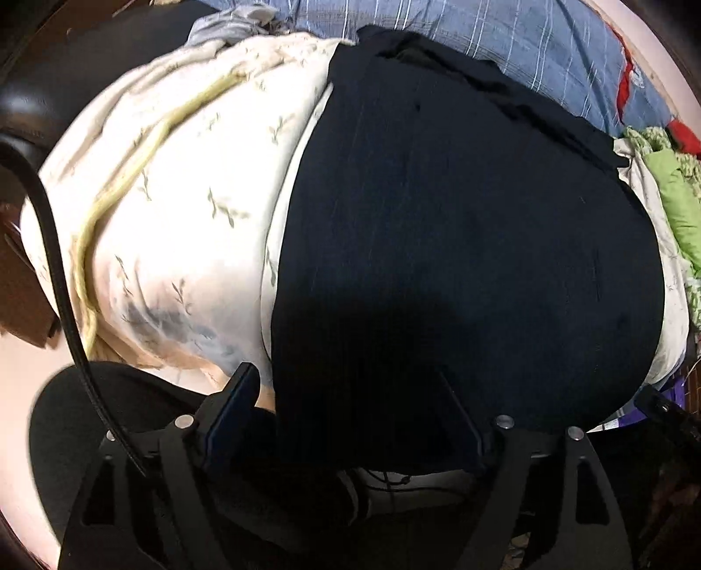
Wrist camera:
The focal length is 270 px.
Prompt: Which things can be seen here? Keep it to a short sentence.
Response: There is a dark cloth, cream fabric with a leafy print, blue plaid fabric, some green and red cloth, a black cable and black gripper parts.

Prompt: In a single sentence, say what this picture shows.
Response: A black gripper is positioned close to a dark piece of fabric spread over cream bedding with a small leaf pattern.

Prompt: Tell me if the large dark navy garment at (460, 228) is beyond 300 mm from the camera. Answer yes or no.
Response: No

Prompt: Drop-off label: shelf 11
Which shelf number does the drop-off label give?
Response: The label gives shelf 11.

Prompt: Report the point-to-point distance between the large dark navy garment at (460, 228) and the cream quilt at (184, 197).
Response: 139 mm

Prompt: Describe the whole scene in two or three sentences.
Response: The view looks past black gripper parts along the bottom edge toward a pile of fabrics. A dark cloth lies in the middle over cream material with a leaf print, and blue plaid fabric sits behind it. Bits of green and red cloth show on the right, and a black cable curves down the left side.

Prompt: Let me know the depth of the surface at (324, 383).
Response: 112 mm

